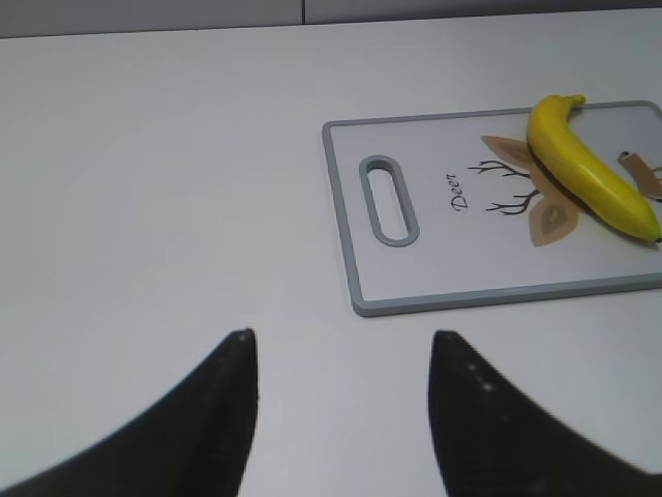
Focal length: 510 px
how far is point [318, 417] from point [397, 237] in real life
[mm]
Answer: Roughly 165 millimeters in a straight line.
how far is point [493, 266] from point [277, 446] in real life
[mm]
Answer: Roughly 215 millimeters in a straight line.
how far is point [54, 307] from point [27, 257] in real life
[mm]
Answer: Roughly 59 millimeters in a straight line.
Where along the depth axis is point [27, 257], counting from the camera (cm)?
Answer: Roughly 41.2 centimeters from the viewpoint.
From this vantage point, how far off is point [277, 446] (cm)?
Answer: Its depth is about 32.3 centimeters.
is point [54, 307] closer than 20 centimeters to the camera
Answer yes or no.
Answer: no
